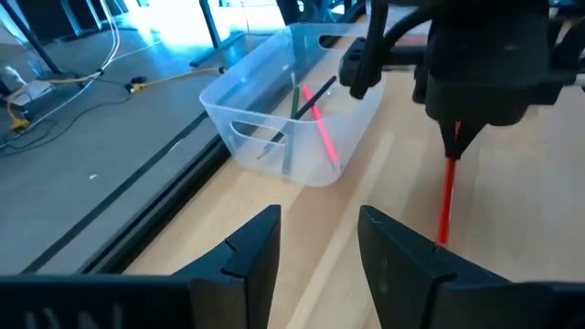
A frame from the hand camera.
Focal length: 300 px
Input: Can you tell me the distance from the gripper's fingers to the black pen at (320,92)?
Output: 30 cm.
